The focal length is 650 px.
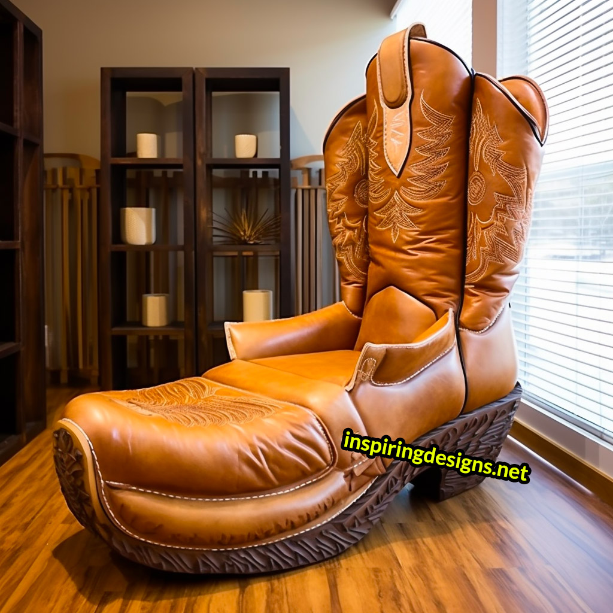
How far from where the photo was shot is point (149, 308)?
3297mm

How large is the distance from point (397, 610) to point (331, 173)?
1.36 metres

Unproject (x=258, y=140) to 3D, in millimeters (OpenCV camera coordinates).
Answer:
(-271, -934, 3639)

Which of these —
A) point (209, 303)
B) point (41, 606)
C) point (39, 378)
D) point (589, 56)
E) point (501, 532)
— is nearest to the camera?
point (41, 606)

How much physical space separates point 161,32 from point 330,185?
6.63ft

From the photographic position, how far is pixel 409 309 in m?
1.85

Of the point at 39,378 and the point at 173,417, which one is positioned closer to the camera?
the point at 173,417

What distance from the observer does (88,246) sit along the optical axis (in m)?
3.61

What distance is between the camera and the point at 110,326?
3.22 meters

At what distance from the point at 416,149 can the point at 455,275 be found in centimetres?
37

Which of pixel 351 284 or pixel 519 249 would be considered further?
pixel 351 284

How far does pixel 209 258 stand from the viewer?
11.6 ft

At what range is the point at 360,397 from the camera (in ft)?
4.93

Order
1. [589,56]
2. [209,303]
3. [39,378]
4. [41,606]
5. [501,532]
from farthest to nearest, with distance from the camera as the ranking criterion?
[209,303] > [39,378] > [589,56] > [501,532] > [41,606]

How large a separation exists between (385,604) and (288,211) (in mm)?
2222

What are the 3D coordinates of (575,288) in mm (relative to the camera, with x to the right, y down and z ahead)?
(847, -56, 2037)

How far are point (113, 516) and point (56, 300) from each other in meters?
2.68

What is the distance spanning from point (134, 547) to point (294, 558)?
35 centimetres

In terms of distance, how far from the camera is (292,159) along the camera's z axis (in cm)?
362

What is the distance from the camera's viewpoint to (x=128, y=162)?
10.6ft

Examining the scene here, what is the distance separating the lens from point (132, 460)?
125cm

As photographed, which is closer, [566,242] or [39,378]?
[566,242]

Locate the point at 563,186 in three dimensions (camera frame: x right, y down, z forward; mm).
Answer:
(847, -395, 2133)
